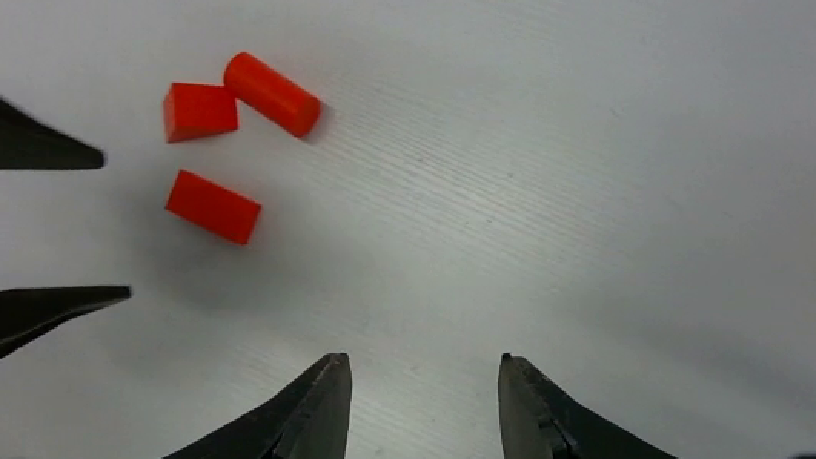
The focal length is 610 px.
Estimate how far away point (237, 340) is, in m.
0.347
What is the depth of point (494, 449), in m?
0.314
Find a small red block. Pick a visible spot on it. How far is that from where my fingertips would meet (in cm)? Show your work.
Where the fingertips would meet: pixel (422, 367), depth: about 14.9 cm
Small red block: pixel (223, 212), depth: about 33.7 cm
Ahead = object depth - fingertip depth = 33.7 - 14.9 = 18.8 cm
Right of the fingertips: about -11.0 cm
Down from the fingertips: about -6.0 cm
Total distance = sqrt(ahead^2 + right^2 + down^2) = sqrt(18.8^2 + (-11.0)^2 + (-6.0)^2) = 22.6 cm
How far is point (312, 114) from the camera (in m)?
0.326
